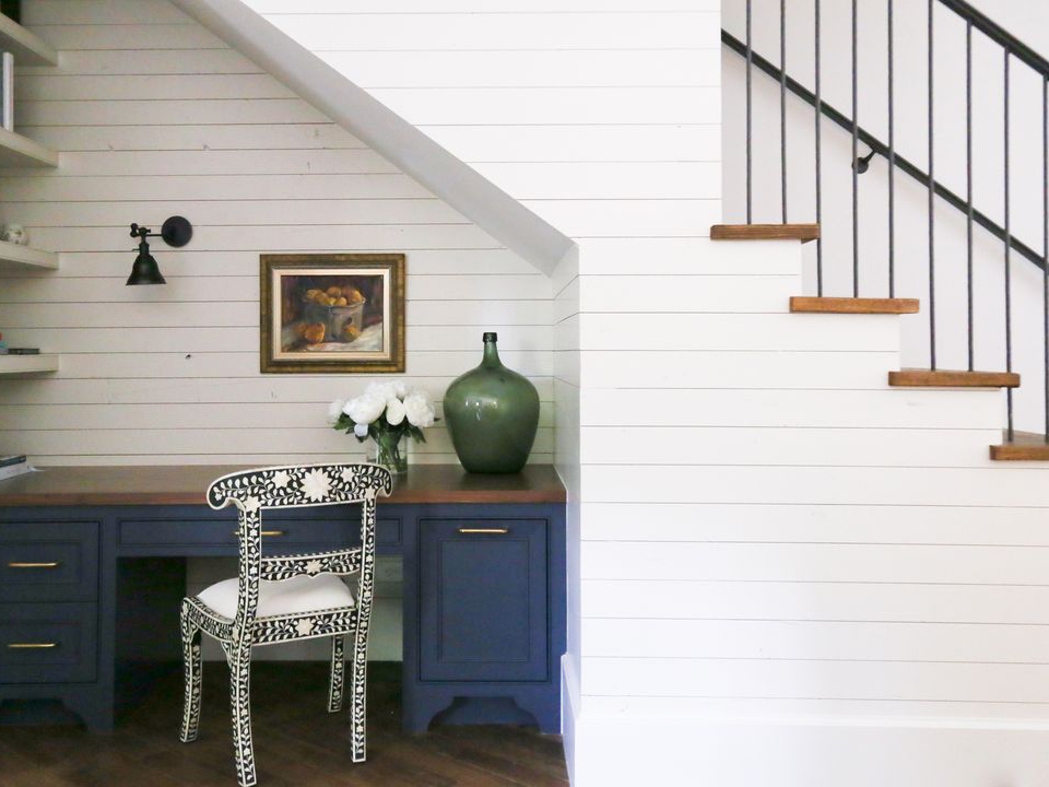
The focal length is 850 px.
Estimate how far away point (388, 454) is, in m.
3.045
